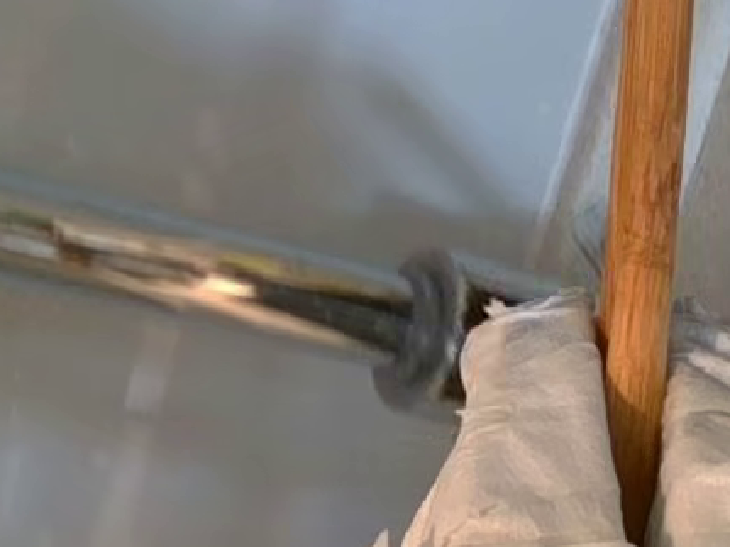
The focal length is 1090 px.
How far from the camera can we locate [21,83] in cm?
30.5

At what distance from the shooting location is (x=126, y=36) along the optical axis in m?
0.313

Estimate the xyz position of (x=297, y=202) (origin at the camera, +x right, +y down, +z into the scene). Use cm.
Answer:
(-1.9, -2.1, 33.7)

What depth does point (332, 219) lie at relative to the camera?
342mm

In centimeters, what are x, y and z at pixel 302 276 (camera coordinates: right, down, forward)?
(-1.4, 0.1, 27.0)

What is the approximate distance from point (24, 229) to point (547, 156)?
7.15 inches

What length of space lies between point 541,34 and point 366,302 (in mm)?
131

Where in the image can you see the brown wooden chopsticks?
(651,105)

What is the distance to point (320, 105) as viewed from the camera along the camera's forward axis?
1.100 feet

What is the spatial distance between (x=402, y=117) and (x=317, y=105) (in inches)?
1.08

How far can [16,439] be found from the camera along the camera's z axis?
31.7 centimetres

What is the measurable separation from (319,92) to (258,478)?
120 mm

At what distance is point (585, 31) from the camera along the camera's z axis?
0.364 metres

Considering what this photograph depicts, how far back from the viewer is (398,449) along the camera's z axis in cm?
36.3

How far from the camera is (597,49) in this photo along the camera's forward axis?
0.365m
